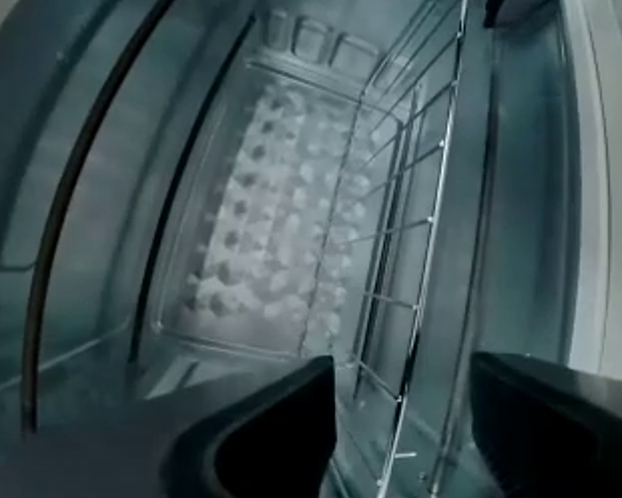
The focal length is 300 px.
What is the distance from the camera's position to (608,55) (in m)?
0.077

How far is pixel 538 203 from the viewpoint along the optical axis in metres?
0.114

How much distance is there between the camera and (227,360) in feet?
0.872

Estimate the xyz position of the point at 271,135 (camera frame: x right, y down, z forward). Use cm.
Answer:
(-4.3, -11.3, 30.0)

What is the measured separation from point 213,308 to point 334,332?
0.373ft

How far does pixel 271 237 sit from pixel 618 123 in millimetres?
275

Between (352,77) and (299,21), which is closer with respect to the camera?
(299,21)

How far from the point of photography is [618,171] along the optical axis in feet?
0.244

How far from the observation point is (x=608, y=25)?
0.075 metres

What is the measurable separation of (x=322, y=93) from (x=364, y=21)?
100mm

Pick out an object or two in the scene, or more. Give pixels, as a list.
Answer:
- wire rack [406, 217]

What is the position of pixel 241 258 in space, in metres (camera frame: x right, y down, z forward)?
(-0.064, 0.009, 0.289)

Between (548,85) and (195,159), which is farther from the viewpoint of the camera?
(195,159)

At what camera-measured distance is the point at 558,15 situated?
4.17 inches

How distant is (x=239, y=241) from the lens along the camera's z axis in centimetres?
28.9

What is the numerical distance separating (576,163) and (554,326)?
73mm

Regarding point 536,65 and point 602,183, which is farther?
point 536,65

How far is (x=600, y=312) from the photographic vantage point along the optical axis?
0.076 m
